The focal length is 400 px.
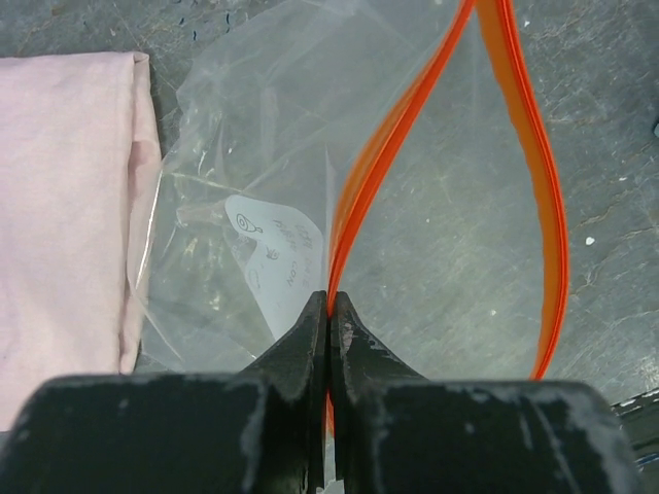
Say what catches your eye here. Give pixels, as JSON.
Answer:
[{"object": "orange-red zipper", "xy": [355, 185]}]

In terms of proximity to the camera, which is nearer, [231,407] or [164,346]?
[231,407]

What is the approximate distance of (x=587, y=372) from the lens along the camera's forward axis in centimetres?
34.5

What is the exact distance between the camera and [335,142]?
311mm

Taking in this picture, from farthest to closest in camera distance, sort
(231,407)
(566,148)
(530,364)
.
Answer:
(530,364)
(566,148)
(231,407)

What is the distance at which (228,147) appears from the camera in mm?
310

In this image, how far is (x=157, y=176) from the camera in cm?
30.7

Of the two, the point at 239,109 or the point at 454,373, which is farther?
the point at 454,373

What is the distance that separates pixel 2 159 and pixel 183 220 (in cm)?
12.6

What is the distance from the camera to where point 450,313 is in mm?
334

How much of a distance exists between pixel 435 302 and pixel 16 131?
33.3 centimetres

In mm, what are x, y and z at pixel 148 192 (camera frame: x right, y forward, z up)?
(-143, 306, 41)

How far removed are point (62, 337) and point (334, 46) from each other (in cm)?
30.7

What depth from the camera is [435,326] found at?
336 millimetres

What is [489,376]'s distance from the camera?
34.4 cm

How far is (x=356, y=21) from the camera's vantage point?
0.976 ft

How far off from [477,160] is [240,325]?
0.233 m

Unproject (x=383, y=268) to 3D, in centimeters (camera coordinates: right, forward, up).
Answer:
(3.9, 32.7, -1.8)
